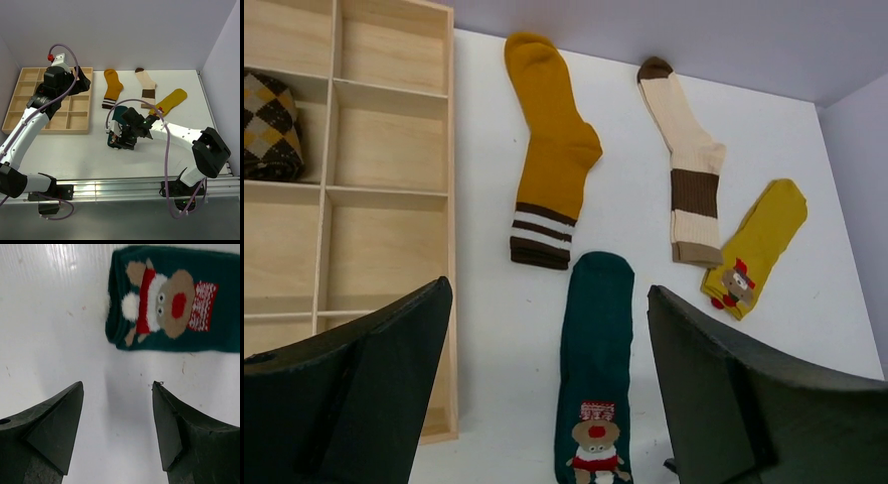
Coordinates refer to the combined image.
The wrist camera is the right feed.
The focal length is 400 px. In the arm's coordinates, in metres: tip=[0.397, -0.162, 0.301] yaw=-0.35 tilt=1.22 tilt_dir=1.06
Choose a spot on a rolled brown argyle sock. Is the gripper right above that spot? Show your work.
Rolled brown argyle sock: pixel (269, 125)
Where the gripper would land: (446, 337)
Offset right in the picture ≈ -0.168 m
Offset up in the picture ≈ 0.159 m
Picture right, in the arm's axes = (cos(yaw), sin(yaw)) = (cos(-0.35), sin(-0.35)) = (0.939, -0.343)
Picture up, in the arm's axes = (-sin(yaw), cos(yaw)) = (0.343, 0.939)
Move = offset right × picture right + offset up × picture up = -0.168 × (0.939, -0.343) + 0.159 × (0.343, 0.939) = (-0.103, 0.207) m
Goal = tip + move = (0.397, -0.162) + (-0.103, 0.207) = (0.294, 0.045) m
Length of the move = √((-0.103)² + 0.207²) = 0.231 m
Lined up (within 0.02 m)? 0.231 ≥ 0.02, so no
